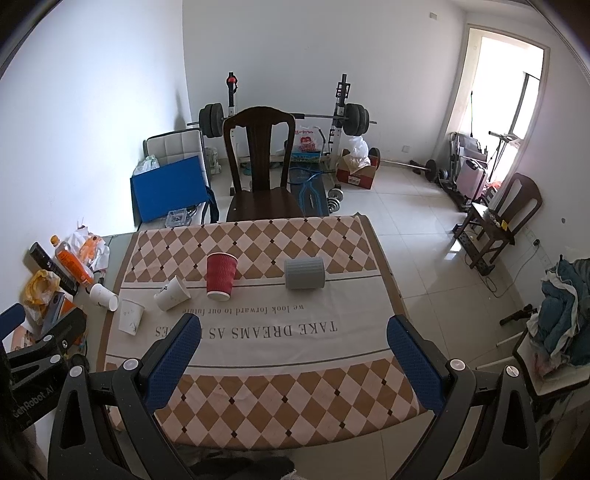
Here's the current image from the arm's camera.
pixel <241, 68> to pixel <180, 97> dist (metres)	0.65
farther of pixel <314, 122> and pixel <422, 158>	pixel <422, 158>
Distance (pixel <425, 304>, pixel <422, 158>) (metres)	2.21
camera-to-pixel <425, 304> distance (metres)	1.39
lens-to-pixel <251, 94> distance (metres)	1.86
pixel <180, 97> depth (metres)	1.61
